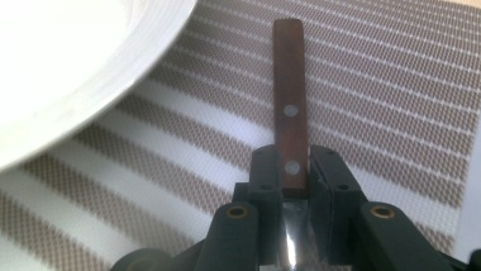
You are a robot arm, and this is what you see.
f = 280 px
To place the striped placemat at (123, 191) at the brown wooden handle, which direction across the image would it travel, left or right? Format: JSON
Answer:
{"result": "right"}
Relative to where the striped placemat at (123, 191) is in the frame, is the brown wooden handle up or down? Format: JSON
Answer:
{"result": "up"}
